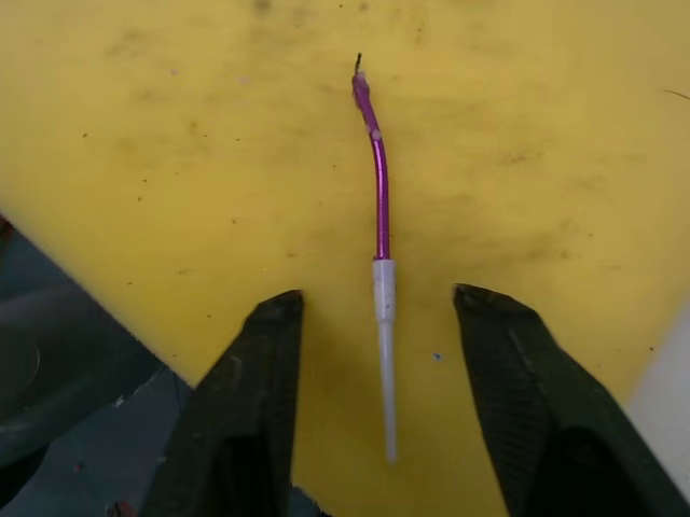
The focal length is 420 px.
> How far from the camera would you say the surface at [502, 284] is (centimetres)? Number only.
10.4
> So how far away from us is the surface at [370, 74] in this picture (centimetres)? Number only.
11.7
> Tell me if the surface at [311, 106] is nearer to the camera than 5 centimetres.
no
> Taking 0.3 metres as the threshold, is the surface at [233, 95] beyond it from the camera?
no
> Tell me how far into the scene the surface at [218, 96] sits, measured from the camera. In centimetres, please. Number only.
11.4
